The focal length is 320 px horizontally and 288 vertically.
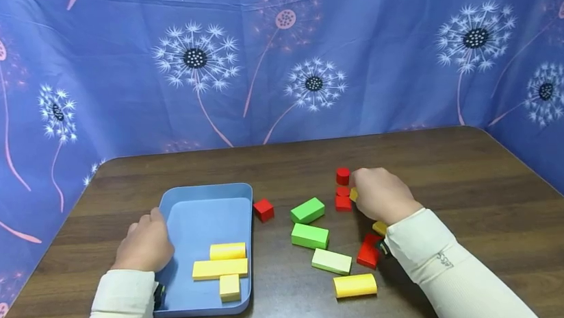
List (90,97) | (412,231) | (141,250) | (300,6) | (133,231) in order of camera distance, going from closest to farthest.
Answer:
(412,231), (141,250), (133,231), (300,6), (90,97)

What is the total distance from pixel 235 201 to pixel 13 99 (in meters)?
0.435

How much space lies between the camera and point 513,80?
80.3cm

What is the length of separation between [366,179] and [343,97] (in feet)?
1.058

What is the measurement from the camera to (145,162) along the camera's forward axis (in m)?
0.838

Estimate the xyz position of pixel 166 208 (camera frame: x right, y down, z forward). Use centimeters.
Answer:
(-24.3, 11.5, 67.0)

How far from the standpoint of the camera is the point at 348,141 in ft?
2.832

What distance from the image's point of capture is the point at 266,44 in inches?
25.56

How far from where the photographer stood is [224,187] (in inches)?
26.48

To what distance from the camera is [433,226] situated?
44.4 centimetres

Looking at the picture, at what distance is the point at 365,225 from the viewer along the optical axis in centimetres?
63.1

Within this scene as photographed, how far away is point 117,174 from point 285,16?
1.920 ft

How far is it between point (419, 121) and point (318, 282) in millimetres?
558

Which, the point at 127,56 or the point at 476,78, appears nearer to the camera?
the point at 127,56

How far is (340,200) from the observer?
2.183ft

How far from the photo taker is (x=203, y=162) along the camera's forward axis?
2.671 feet

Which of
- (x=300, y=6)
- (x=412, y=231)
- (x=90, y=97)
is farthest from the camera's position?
(x=90, y=97)

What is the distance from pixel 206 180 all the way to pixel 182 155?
16.6 cm

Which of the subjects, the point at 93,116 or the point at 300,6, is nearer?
the point at 300,6

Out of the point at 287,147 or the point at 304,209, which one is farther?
the point at 287,147

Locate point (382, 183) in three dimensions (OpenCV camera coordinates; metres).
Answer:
(0.156, 0.041, 0.514)

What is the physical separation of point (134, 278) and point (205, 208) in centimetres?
22.6

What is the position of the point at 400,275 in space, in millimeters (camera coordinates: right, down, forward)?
(183, 199, 530)
